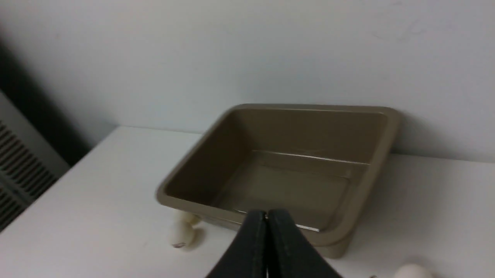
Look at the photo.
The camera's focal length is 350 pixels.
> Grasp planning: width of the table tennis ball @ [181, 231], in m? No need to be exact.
I'd say 0.04 metres.
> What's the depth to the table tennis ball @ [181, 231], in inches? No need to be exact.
Around 20 inches.
